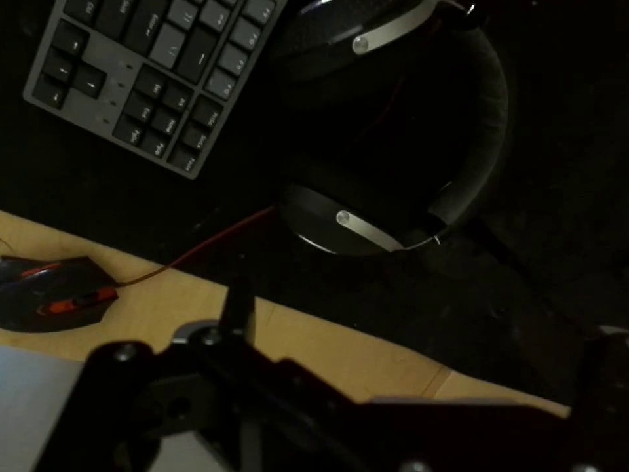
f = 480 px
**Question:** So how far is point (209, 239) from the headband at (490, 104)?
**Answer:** It comes to 263 mm.

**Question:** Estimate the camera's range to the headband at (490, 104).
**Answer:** It's 393 mm away.

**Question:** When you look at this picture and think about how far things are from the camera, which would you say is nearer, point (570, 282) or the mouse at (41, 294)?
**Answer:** The closer one is the mouse at (41, 294).

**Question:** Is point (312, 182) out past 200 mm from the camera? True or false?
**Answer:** True.

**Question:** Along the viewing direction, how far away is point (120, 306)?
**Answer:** It's roughly 441 mm from the lens.

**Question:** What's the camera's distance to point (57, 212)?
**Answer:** Close to 387 mm.

